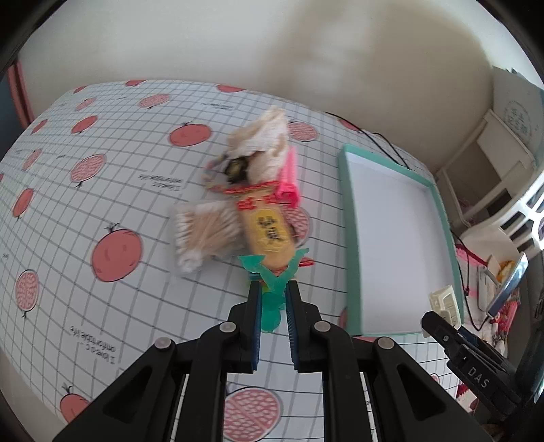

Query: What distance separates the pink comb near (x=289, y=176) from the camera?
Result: Close to 256 mm.
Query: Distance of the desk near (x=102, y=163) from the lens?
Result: The desk near (x=102, y=163) sits about 233 mm away.
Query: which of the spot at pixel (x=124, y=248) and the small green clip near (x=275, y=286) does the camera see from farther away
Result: The spot at pixel (x=124, y=248), it's more distant.
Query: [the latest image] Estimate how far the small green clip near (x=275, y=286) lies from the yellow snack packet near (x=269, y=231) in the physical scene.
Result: Best guess: 65 mm.
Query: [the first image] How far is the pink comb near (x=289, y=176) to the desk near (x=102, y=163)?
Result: My estimate is 291 mm.
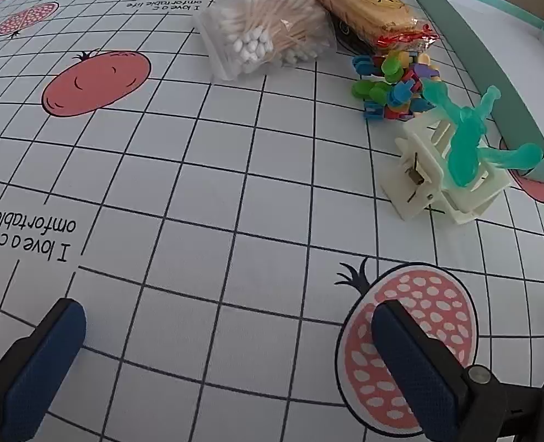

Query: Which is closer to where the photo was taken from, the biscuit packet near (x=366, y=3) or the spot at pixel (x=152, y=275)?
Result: It looks like the spot at pixel (x=152, y=275) is nearer.
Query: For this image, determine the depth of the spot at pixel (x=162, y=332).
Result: 109 mm.
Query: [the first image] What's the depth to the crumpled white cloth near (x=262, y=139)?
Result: Roughly 183 mm.
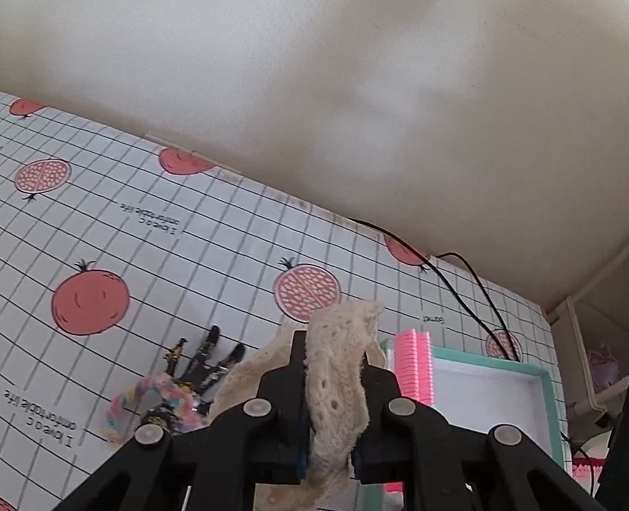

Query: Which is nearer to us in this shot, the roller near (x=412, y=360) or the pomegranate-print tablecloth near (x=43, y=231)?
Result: The roller sits closer.
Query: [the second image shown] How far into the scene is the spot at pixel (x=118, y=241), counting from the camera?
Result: Close to 124 mm.
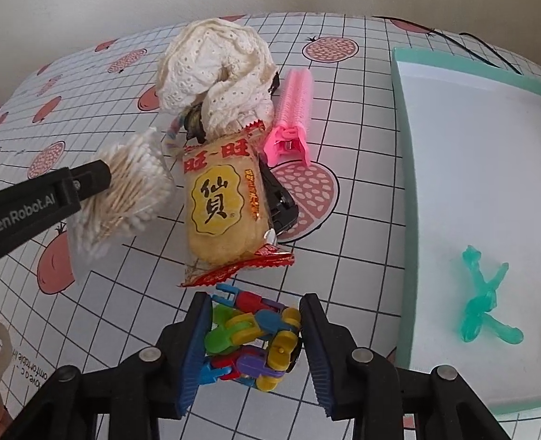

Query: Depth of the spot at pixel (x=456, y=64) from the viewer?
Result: Close to 217 mm.
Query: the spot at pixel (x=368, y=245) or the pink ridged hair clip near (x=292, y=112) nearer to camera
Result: The spot at pixel (x=368, y=245) is nearer.
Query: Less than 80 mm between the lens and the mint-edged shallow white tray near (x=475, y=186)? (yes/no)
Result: no
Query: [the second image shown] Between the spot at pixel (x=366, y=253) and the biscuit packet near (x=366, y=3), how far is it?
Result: Straight line: 131 mm.
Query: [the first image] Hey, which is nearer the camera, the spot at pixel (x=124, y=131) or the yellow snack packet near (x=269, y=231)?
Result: The yellow snack packet near (x=269, y=231), I think.
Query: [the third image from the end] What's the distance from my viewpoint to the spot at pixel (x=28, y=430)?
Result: 55 mm or so.
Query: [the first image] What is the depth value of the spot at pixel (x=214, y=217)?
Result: Around 200 mm.
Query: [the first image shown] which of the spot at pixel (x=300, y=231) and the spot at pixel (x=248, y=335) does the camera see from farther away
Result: That would be the spot at pixel (x=300, y=231).
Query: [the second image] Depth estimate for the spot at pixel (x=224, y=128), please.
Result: About 159 mm from the camera.
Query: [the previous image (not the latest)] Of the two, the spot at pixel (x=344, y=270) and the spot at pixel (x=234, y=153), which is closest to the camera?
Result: The spot at pixel (x=344, y=270) is in front.
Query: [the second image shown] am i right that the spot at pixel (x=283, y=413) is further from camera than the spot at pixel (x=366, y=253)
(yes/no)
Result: no
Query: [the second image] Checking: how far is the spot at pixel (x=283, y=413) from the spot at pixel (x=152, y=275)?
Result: My estimate is 68 mm.
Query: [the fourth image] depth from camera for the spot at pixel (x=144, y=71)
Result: 343 mm, roughly.
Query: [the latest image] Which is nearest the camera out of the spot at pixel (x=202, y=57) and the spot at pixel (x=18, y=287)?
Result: That would be the spot at pixel (x=202, y=57).
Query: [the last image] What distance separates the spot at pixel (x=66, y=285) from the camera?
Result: It's 191 mm away.
